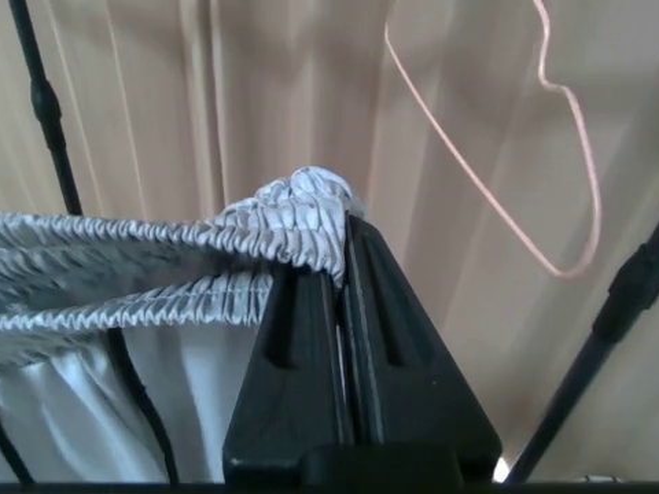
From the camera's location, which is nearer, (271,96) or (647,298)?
(647,298)

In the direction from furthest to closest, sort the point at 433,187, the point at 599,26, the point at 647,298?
the point at 433,187, the point at 599,26, the point at 647,298

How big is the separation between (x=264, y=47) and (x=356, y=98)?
0.139 metres

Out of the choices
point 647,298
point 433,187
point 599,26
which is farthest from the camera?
point 433,187

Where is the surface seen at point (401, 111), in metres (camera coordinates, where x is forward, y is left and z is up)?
(0.587, -0.093, 0.177)

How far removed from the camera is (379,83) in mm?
573

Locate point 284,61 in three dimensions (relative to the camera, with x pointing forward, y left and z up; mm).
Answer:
(583, 60, 246)

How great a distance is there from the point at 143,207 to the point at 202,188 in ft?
0.520

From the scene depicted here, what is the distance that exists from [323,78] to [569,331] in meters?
0.532

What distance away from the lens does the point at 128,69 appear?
65.5 centimetres

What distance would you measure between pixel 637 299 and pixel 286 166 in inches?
18.90

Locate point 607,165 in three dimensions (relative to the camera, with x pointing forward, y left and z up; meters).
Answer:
(0.549, -0.331, 0.098)

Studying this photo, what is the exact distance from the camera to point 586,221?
59.8 cm

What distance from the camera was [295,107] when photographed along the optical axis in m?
0.618

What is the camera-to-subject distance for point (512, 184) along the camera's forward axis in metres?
0.602

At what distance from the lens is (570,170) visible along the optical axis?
567 mm

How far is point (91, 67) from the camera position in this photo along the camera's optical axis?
664mm

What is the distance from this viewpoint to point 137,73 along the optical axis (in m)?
0.657

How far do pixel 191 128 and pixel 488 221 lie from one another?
0.469 meters

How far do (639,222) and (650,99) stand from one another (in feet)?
0.523

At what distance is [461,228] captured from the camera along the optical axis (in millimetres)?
662

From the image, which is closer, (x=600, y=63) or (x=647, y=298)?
(x=647, y=298)

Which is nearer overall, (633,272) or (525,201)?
(633,272)
